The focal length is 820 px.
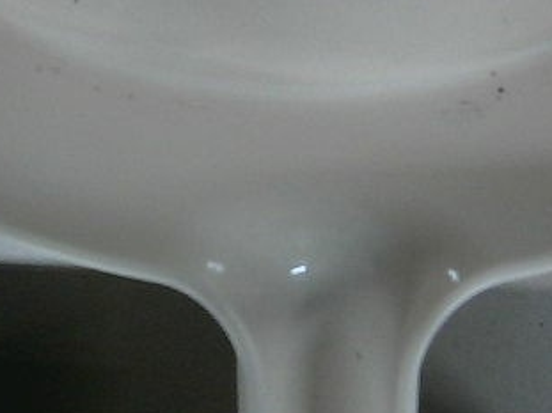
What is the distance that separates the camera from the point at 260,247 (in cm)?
15.0

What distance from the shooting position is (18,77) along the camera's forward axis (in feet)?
0.569

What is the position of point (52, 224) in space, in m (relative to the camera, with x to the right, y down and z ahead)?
(-0.040, 0.003, 0.145)

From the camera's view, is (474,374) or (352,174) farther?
(474,374)

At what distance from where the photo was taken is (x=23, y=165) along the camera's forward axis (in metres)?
0.160

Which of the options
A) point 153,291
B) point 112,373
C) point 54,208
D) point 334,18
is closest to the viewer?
point 54,208

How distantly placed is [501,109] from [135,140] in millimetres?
75

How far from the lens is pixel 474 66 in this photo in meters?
0.176

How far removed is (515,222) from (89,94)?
0.092m

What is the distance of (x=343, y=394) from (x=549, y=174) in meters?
0.054

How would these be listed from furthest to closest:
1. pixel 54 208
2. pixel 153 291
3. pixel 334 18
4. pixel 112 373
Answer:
1. pixel 112 373
2. pixel 153 291
3. pixel 334 18
4. pixel 54 208

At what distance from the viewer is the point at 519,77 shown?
6.76 inches

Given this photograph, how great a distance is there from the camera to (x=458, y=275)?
145 millimetres

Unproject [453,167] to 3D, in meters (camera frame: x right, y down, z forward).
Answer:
(0.034, -0.007, 0.157)

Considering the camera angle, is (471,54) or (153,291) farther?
(153,291)

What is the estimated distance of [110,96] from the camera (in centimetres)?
17.8

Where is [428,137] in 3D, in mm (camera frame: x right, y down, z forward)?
(30, -14, 165)

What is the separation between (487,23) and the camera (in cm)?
17.5

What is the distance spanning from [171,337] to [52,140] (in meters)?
0.112

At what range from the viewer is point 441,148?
0.162 meters

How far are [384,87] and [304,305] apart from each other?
0.186ft

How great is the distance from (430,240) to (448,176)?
0.015 metres
